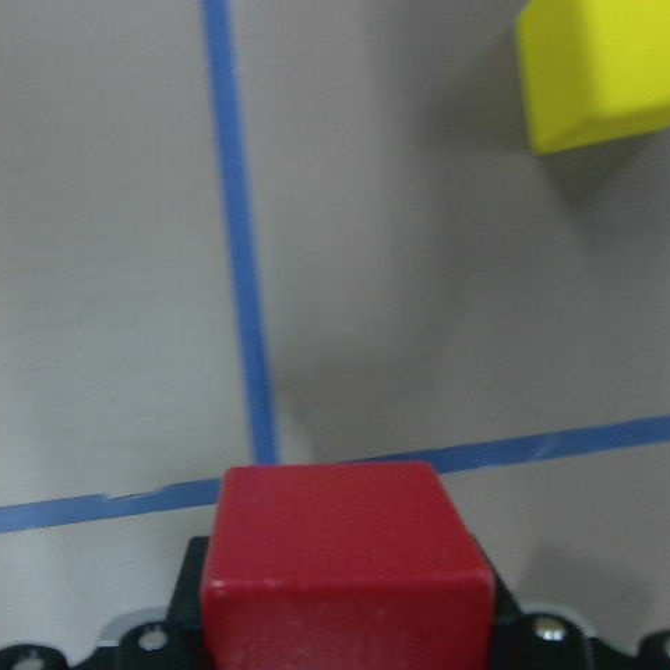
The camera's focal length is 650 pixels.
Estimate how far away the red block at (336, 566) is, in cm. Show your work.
Real size ≈ 5.3 cm
Endpoints: (205, 566), (489, 566)
Apparent size = 489 − 205 = 284 px
Depth = focal length × real size ÷ apparent size = 650 × 5.3 ÷ 284 = 12.1 cm
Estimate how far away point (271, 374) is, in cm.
25.4
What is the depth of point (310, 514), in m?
0.140
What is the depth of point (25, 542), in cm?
26.3
